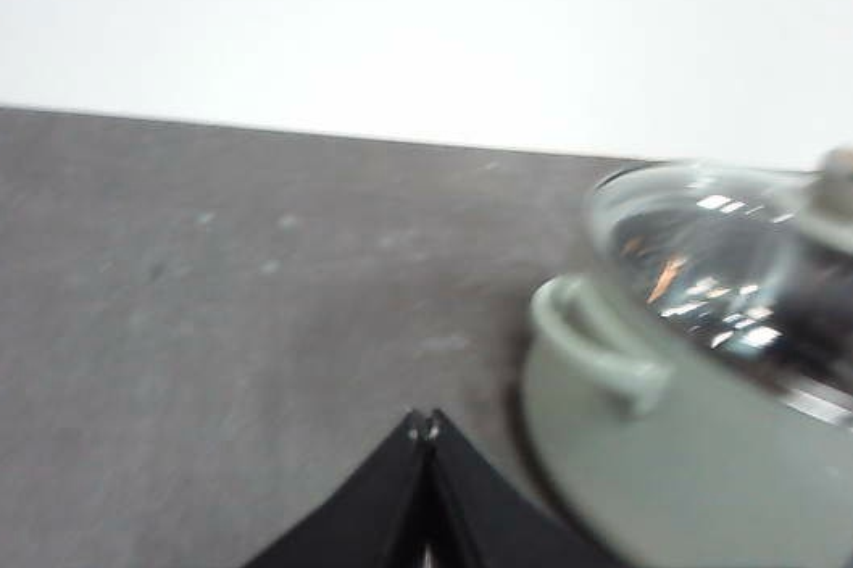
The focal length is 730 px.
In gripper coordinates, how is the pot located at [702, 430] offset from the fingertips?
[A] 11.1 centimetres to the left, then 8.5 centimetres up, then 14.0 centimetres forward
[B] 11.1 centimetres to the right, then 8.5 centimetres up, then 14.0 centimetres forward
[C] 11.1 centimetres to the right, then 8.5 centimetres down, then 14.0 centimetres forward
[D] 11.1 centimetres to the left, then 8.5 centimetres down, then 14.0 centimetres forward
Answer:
C
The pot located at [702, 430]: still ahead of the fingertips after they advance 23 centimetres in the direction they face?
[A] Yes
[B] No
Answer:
B
